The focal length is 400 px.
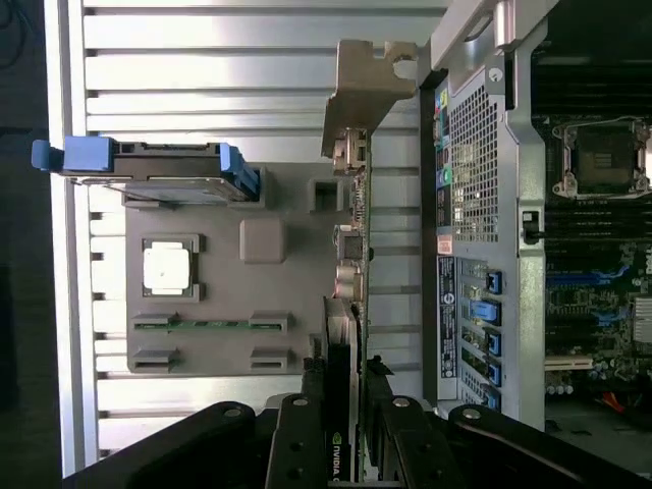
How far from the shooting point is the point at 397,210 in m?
0.404

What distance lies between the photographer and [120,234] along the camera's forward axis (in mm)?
398

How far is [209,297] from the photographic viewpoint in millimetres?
394

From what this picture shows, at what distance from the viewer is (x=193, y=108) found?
0.396m

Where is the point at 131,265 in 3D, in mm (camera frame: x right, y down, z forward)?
(-188, 16, 388)

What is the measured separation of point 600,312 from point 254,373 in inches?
13.68

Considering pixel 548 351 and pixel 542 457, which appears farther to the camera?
pixel 548 351

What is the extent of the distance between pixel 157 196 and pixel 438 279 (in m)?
0.265

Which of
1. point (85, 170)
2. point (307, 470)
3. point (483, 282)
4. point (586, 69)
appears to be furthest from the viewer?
point (586, 69)

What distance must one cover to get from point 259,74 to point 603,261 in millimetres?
387

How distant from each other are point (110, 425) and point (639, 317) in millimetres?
540

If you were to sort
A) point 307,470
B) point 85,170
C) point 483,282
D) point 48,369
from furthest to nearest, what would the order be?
point 48,369
point 483,282
point 85,170
point 307,470

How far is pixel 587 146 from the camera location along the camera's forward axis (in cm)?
38.7

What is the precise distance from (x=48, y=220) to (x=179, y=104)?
1101mm

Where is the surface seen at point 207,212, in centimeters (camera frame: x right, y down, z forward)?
(-11.5, -3.6, 39.1)

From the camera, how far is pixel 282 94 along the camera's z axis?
15.66 inches

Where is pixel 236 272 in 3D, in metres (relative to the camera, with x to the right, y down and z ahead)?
(-0.087, 0.023, 0.395)

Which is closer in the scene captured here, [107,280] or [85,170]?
[85,170]

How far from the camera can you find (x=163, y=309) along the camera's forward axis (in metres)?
0.390

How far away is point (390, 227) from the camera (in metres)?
0.404

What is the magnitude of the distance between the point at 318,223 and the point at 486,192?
0.168m

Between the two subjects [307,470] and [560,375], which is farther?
[560,375]

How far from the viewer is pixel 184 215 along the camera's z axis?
0.389 meters
